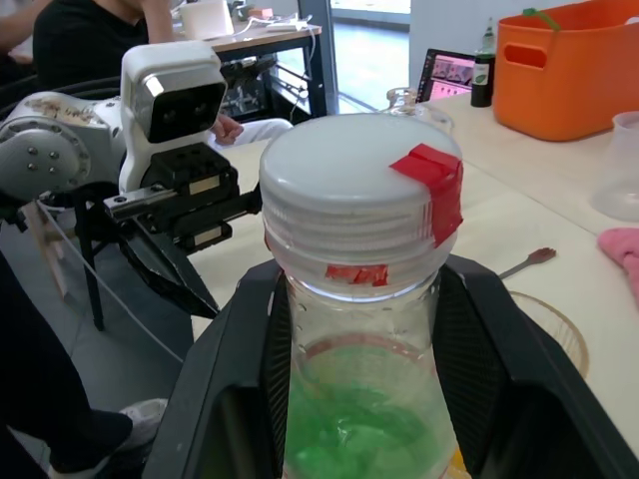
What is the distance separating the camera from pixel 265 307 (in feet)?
0.23

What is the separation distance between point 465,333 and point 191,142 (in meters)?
0.20

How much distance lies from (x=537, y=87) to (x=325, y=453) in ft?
1.96

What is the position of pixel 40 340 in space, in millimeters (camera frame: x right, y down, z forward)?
(-537, 202, 739)

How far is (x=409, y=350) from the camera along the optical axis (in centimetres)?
8.3

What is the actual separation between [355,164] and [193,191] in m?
0.17

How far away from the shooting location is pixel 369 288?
7.0 cm

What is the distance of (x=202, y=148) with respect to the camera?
0.772 ft

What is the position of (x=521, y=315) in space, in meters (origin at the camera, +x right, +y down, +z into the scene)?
(0.033, 0.014, 0.066)

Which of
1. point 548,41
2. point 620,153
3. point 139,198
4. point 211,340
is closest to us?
point 211,340

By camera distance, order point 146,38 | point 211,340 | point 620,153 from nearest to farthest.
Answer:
point 211,340, point 620,153, point 146,38

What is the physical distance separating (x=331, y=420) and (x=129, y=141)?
189 millimetres

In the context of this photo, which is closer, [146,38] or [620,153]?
[620,153]

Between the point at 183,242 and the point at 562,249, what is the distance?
345 mm

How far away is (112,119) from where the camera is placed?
0.26 metres

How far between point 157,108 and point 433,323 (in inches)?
6.65

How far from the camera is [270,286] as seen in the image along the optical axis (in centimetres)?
7.7

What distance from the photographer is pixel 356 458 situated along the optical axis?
0.307 ft

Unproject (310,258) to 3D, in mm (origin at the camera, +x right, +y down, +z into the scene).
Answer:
(-2, 4, 68)

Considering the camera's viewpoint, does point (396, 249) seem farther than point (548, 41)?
No

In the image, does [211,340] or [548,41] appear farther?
[548,41]

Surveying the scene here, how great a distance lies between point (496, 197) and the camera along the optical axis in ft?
1.53

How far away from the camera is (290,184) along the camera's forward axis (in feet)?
0.21
